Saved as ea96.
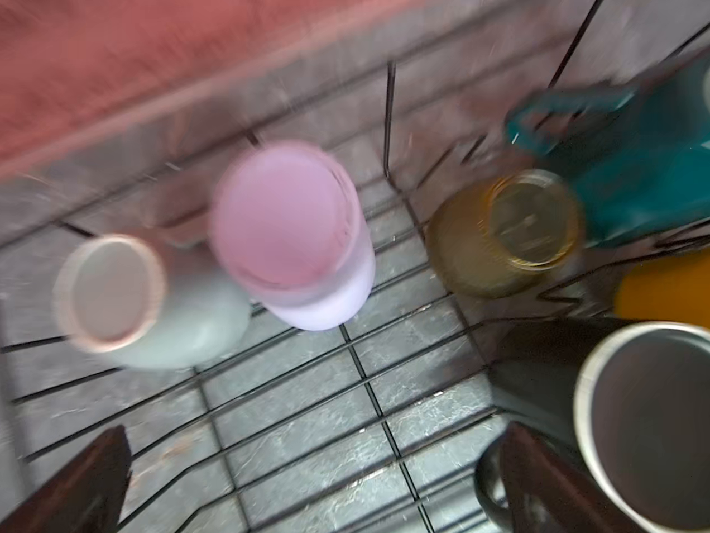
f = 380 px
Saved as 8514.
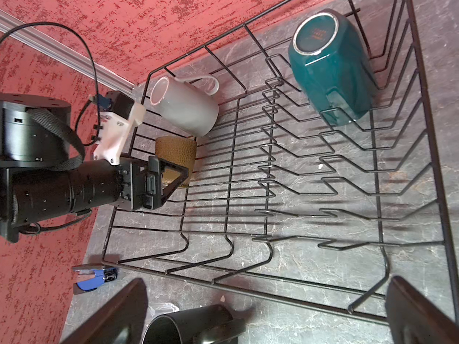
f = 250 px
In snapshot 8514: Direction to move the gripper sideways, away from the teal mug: left.
